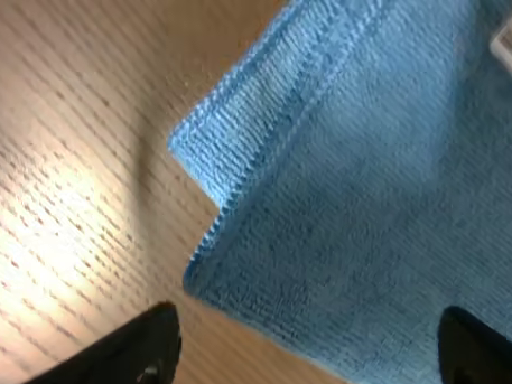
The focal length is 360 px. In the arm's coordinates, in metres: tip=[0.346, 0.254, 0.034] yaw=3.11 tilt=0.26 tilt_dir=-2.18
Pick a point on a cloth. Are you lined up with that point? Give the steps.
Cloth: at (433, 192)
Spot straight below the gripper: (290, 270)
Offset right in the image ≈ 0.052 m
Offset up in the image ≈ 0.030 m
Image right, in the arm's axes = (cos(yaw), sin(yaw)) = (cos(3.11), sin(3.11)) = (-1.000, 0.032)
Image up, in the arm's axes = (-sin(yaw), cos(yaw)) = (-0.032, -1.000)
Move = offset right × image right + offset up × image up = 0.052 × (-1.000, 0.032) + 0.030 × (-0.032, -1.000) = (-0.053, -0.028) m
Target = tip + move = (0.346, 0.254) + (-0.053, -0.028) = (0.293, 0.226) m
Length of the move = √((-0.053)² + (-0.028)²) = 0.060 m
Lined up (within 0.02 m)? 0.060 ≥ 0.02, so no
